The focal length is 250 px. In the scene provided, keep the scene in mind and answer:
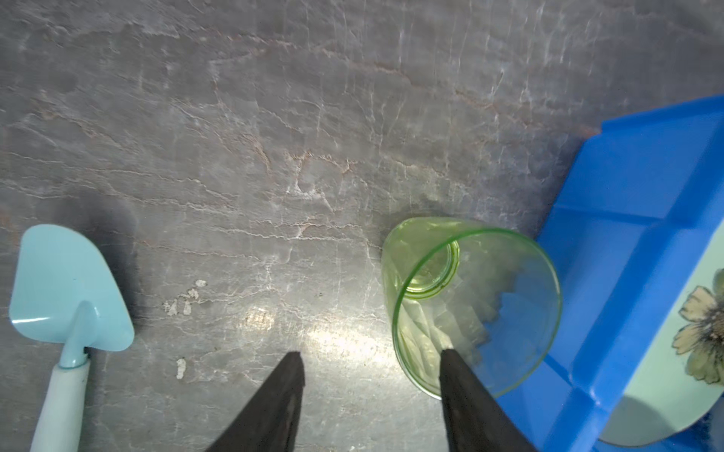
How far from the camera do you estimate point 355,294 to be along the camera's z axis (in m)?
0.207

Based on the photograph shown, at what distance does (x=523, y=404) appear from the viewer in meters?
0.171

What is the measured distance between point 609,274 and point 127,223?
30.7cm

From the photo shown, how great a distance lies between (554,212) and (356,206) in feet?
0.526

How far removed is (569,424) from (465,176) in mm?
153

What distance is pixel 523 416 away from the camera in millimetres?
168

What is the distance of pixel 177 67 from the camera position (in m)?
0.163

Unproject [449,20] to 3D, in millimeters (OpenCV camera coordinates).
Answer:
(58, -133, 179)

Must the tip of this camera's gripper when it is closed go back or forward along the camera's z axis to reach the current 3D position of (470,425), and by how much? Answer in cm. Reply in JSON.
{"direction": "back", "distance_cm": 2.5}

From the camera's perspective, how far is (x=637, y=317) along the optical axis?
0.400ft

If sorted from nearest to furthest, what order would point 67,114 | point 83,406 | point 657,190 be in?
point 657,190 < point 67,114 < point 83,406

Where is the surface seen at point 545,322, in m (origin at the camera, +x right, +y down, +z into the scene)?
(0.088, 0.047, 0.126)

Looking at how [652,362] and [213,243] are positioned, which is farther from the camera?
[652,362]

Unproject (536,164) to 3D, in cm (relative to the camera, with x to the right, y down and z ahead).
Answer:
(13.7, -4.4, 20.7)

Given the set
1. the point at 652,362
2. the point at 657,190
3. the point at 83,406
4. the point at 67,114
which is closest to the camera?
the point at 657,190

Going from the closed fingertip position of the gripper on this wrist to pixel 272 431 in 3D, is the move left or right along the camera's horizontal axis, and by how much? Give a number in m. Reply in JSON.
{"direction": "left", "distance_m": 0.025}

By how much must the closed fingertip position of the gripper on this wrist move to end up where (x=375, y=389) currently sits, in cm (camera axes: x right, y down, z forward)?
(0.9, 8.7, 13.1)

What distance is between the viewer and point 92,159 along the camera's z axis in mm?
166

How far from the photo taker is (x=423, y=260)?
109 millimetres

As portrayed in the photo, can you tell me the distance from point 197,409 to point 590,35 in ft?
1.357

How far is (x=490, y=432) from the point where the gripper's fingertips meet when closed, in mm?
46

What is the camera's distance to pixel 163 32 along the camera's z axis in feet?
0.522

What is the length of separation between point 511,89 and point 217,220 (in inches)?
9.30

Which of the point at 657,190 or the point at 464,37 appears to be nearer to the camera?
the point at 657,190

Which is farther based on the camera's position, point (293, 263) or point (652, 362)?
point (652, 362)

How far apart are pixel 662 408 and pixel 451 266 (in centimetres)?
22.2

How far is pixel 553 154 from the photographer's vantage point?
0.679 feet
